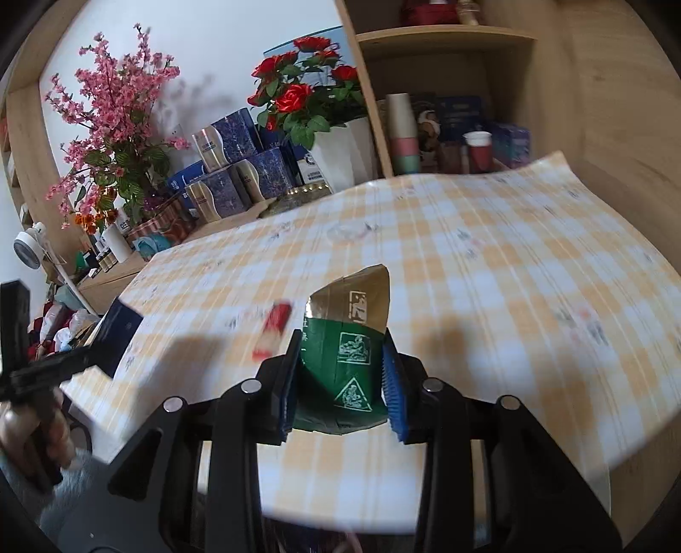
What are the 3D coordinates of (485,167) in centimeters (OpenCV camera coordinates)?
(35.2, -25.8, 53.2)

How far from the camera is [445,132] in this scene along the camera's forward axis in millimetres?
687

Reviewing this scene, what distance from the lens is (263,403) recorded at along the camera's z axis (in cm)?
7.0

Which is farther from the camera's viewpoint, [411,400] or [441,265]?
[441,265]

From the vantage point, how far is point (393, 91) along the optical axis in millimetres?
685

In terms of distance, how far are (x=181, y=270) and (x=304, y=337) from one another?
0.561 meters

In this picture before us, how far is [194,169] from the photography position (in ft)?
2.856

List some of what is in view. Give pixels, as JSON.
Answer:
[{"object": "clear plastic lid", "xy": [347, 232]}]

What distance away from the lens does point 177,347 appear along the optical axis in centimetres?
31.8

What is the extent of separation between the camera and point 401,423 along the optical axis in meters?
0.063

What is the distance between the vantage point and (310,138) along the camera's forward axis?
1.515ft

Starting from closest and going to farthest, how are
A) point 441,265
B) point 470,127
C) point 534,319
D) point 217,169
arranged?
point 534,319 → point 441,265 → point 470,127 → point 217,169

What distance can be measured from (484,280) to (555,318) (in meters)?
0.098

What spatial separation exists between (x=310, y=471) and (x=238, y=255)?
0.425 meters

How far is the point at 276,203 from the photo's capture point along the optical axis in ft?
2.567

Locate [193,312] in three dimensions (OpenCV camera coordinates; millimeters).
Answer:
(-241, 64, 378)

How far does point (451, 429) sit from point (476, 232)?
351 millimetres

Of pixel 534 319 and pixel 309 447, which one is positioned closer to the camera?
pixel 309 447
